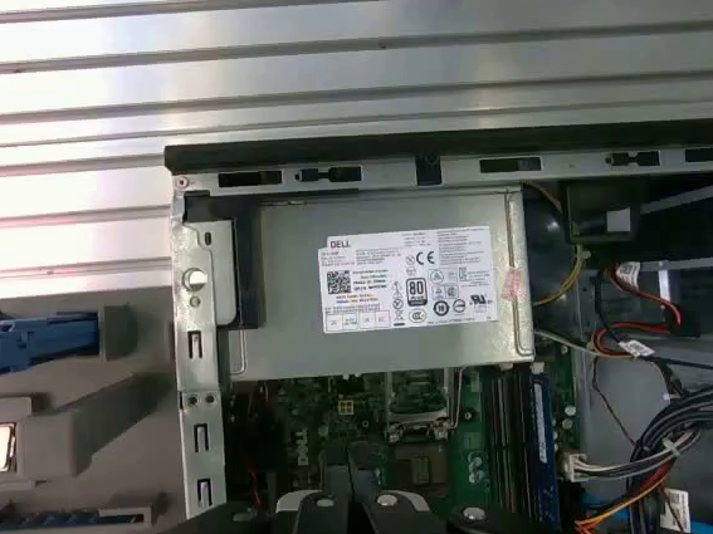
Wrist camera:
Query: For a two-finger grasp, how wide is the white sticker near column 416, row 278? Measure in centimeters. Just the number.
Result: 4.3
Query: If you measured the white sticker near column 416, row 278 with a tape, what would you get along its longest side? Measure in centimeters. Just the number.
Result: 7.7
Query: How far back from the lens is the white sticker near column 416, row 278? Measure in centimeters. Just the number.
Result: 22.1
